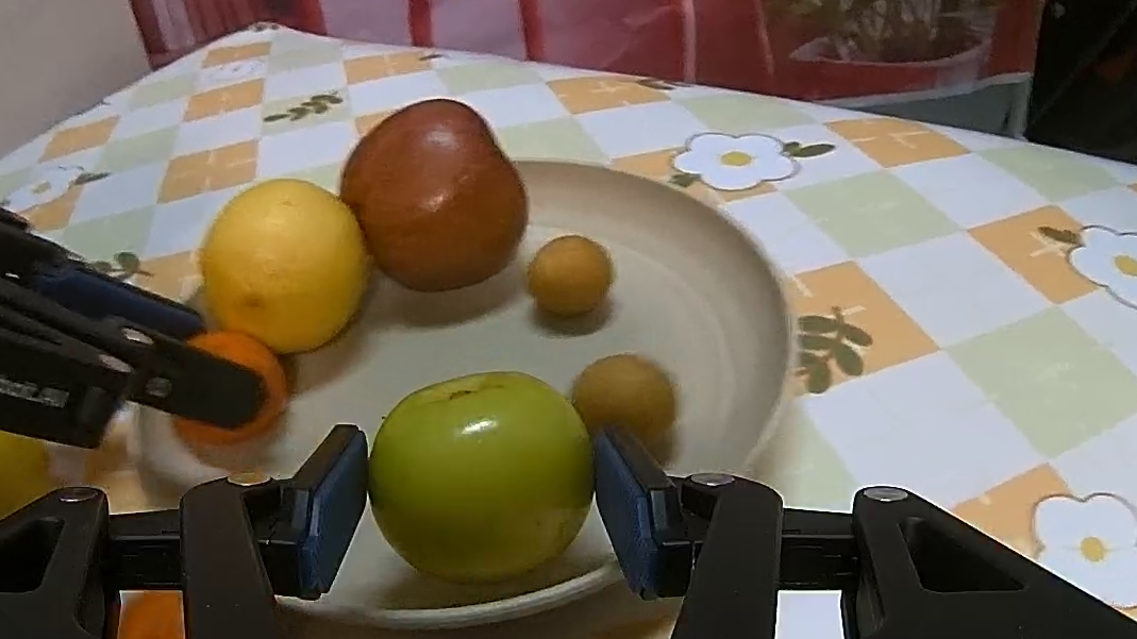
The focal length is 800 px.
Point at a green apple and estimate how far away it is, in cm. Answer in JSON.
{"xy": [482, 478], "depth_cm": 13.1}
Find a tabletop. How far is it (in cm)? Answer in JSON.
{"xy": [1051, 367], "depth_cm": 20.1}
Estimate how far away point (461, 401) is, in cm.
13.9
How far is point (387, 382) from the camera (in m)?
0.24
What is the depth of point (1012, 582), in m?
0.06
